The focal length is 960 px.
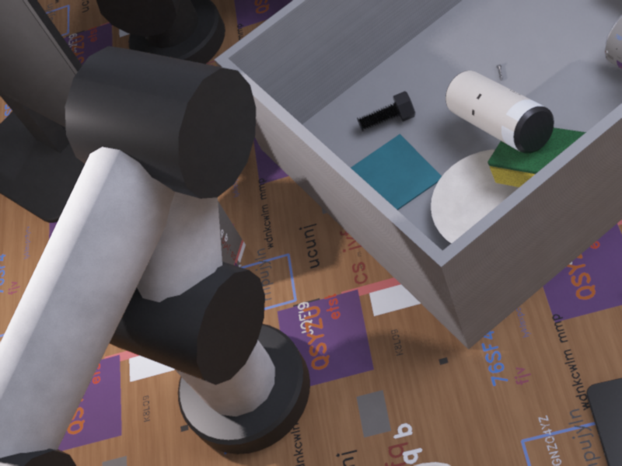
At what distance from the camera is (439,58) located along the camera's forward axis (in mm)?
1231

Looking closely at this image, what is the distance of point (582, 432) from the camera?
922 mm

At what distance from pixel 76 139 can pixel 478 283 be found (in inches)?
15.80

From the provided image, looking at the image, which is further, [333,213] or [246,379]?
[333,213]

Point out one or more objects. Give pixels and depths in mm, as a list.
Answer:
- can (500,111): 1020 mm
- bolt (396,109): 1176 mm
- tile (397,172): 1147 mm

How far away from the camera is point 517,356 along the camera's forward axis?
0.98m

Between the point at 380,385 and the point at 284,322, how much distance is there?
0.463 feet

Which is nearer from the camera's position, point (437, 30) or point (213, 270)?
point (213, 270)

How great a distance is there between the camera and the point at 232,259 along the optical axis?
112.5cm

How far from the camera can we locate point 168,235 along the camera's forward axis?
0.81m

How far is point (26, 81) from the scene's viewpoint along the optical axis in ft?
3.57

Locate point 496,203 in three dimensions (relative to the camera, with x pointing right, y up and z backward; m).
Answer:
(0.209, 0.033, -1.082)

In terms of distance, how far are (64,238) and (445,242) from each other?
1.516 ft

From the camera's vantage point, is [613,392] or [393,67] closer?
[613,392]

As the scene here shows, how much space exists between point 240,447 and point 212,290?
0.775 ft

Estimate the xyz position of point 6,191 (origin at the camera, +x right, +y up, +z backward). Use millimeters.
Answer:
(-416, 57, -1312)

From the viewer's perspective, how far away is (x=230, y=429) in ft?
3.25

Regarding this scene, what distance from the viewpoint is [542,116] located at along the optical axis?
3.289ft
